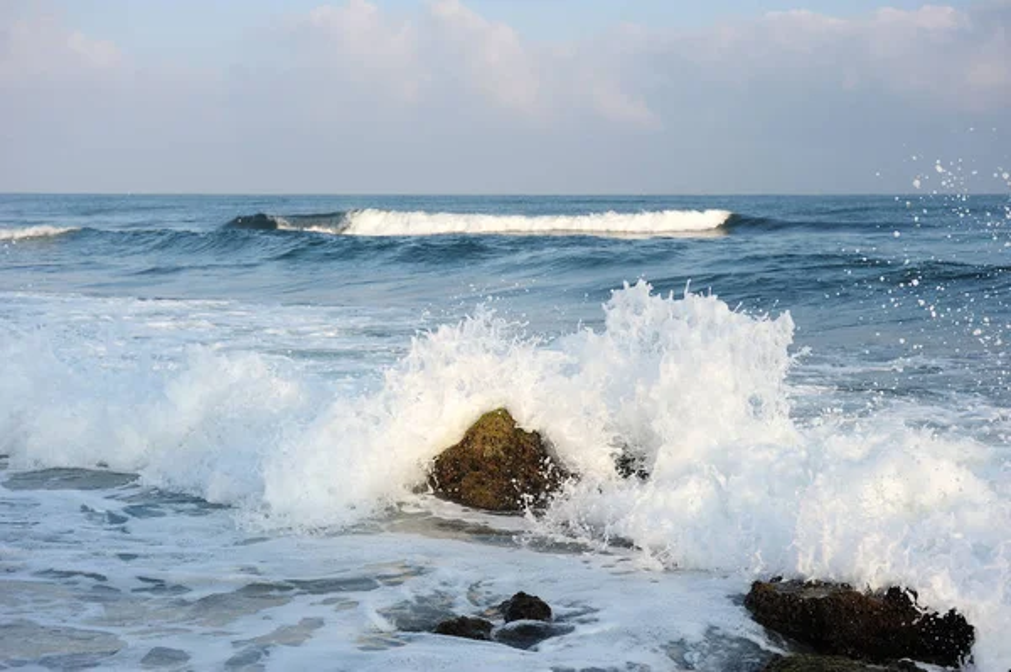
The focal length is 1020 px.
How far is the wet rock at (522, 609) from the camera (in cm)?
428.1
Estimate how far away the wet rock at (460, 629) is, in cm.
412.1
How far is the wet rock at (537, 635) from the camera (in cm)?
414.5
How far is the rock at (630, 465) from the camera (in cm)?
642.8
